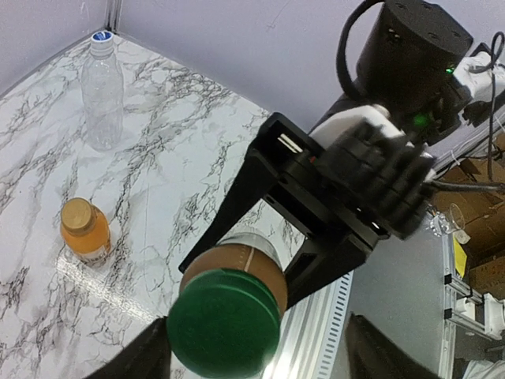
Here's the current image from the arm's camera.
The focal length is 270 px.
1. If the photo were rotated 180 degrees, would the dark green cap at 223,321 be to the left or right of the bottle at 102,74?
left
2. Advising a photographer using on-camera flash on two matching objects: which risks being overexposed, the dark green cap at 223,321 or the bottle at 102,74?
the dark green cap
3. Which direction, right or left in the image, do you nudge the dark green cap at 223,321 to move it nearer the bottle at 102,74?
left
